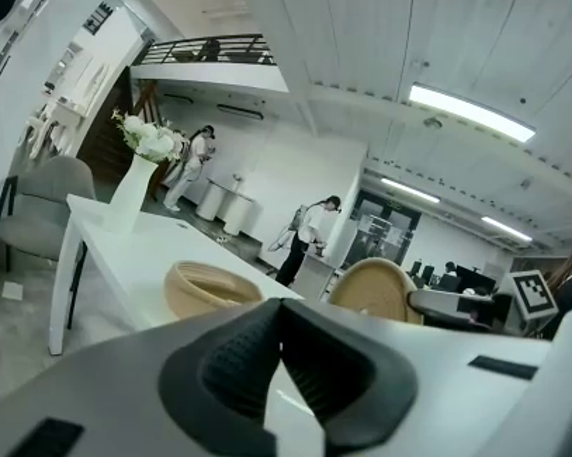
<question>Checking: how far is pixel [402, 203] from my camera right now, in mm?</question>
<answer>4659 mm</answer>
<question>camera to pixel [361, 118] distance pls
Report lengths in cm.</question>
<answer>290.4 cm</answer>
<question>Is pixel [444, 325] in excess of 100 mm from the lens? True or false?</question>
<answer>True</answer>
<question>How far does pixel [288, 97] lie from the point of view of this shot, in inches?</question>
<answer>110.0 in</answer>
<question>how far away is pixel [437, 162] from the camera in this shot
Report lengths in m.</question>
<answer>3.071 m</answer>
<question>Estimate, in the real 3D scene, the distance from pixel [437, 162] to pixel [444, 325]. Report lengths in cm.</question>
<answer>391.4 cm</answer>
